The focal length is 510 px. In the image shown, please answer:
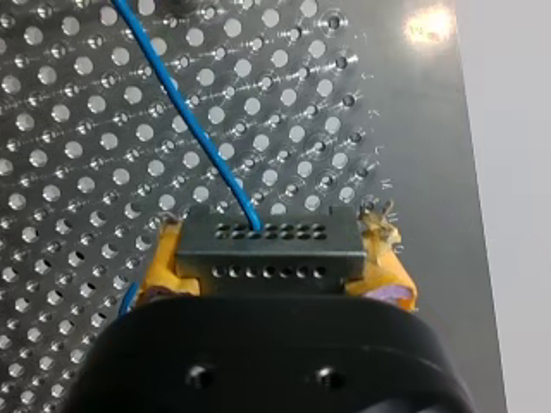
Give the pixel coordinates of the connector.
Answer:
[267,231]

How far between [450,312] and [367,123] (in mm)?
128

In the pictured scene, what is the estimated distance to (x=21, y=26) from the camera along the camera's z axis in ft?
0.871

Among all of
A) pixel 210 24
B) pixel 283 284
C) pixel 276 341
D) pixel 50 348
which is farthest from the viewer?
pixel 50 348

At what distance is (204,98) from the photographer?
278mm

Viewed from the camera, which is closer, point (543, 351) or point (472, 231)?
point (472, 231)

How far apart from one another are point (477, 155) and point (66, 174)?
0.768 feet

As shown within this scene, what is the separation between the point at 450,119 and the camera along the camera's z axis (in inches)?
11.22

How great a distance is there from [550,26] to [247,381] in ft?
0.949

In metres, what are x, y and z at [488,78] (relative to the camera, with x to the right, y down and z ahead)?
(0.118, -0.071, 0.290)

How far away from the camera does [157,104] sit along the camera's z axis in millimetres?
278

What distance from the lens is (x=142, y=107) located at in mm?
278

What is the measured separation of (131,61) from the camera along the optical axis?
0.271m

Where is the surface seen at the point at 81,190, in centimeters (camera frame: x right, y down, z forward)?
(-10.9, -0.9, 28.8)

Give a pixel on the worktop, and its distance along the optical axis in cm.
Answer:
[9,172], 28.5 cm

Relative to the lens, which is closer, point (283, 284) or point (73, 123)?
point (283, 284)

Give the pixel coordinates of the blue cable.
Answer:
(190, 121)

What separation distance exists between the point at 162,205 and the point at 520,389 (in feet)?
0.862

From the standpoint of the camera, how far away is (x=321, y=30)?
0.270m

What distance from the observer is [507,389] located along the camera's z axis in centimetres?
34.2
